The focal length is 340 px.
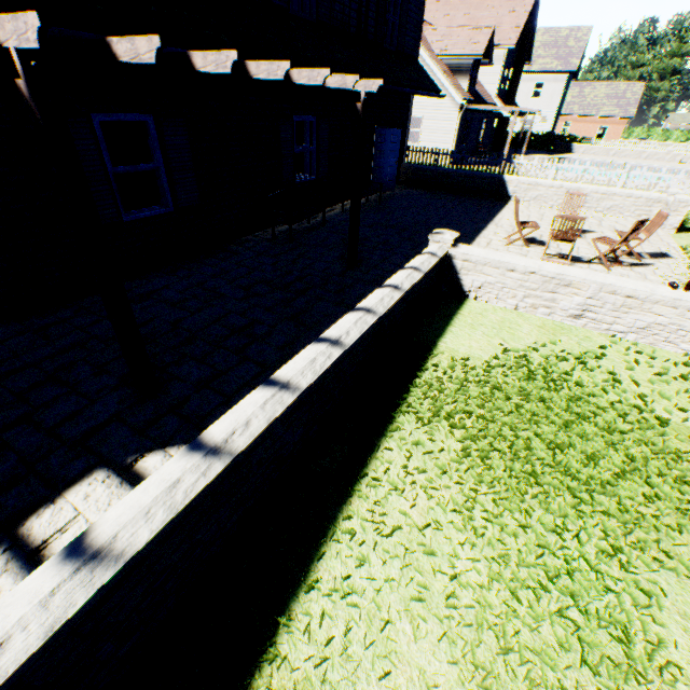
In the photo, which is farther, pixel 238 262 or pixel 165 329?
pixel 238 262

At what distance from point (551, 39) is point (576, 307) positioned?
51.6 metres

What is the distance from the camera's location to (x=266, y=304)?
19.2 feet

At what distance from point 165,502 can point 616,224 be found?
14.6 metres

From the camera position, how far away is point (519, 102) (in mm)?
40406

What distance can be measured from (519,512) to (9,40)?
5.25 metres

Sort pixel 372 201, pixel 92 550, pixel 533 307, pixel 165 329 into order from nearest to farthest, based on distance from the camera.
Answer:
pixel 92 550 → pixel 165 329 → pixel 533 307 → pixel 372 201

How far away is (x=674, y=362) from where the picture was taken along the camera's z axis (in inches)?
197

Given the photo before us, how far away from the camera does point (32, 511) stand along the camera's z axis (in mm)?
2809

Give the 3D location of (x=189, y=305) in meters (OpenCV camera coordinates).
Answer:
(-2.58, -0.65, 5.70)

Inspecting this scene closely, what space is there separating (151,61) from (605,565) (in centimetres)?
547

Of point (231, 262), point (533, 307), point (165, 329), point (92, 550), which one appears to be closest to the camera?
point (92, 550)

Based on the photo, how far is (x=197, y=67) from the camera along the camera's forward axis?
3.44 m

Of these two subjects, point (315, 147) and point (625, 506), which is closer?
point (625, 506)

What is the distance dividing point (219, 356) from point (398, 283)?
8.64 feet

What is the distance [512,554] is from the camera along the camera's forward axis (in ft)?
9.44

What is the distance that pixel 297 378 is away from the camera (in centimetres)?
306

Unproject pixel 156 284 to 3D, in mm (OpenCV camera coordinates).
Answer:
(-3436, -1112, 6301)

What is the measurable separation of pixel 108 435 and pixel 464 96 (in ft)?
79.2

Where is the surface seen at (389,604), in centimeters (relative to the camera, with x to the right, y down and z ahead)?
(33, 192, 256)

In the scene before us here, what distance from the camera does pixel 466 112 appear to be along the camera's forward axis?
21516 mm

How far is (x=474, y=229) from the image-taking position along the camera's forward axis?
10.3 meters

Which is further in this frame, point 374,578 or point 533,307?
point 533,307
